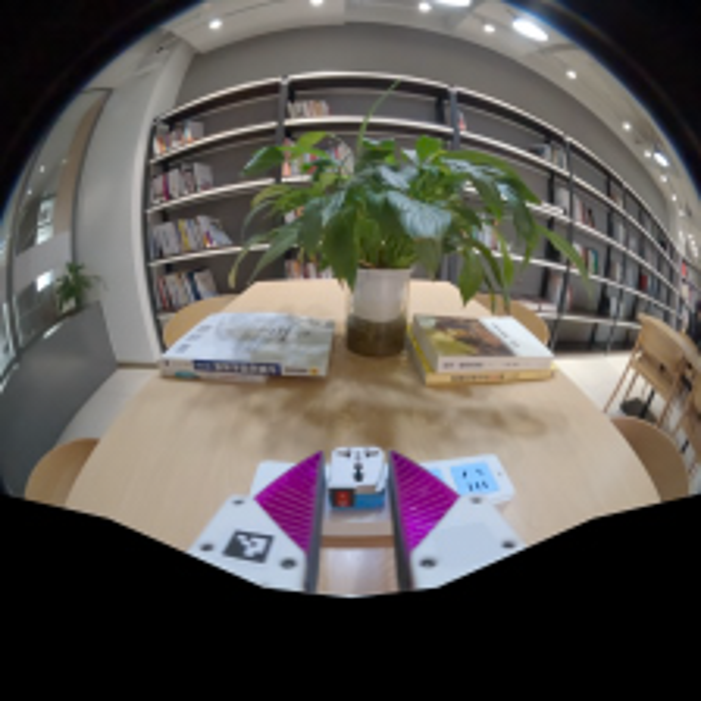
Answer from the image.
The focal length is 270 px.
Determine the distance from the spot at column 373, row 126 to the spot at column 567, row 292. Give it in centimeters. 207.3 cm.
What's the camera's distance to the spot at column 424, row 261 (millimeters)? 267 mm.
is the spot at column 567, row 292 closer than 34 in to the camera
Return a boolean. False
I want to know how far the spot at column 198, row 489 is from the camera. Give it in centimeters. 18.9 cm.
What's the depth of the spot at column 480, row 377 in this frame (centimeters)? 34.2 cm.
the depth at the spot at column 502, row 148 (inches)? 49.9 in.
